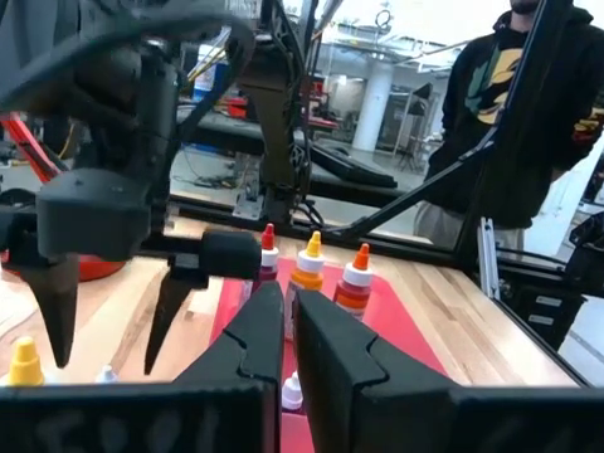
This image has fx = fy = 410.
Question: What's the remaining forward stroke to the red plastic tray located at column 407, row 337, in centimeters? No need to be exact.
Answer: I'd say 32 cm.

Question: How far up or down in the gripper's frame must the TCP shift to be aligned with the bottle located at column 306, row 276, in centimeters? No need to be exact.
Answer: The gripper's vertical error to the bottle located at column 306, row 276, expressed in its own frame, is 15 cm down.

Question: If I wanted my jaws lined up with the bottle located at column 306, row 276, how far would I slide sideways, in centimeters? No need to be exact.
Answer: About 5 cm to the right.

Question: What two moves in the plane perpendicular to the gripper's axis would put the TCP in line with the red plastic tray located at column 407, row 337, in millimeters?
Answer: Go 172 mm to the right and 234 mm down.

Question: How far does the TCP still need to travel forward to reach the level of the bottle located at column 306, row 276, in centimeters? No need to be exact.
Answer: Roughly 31 cm.

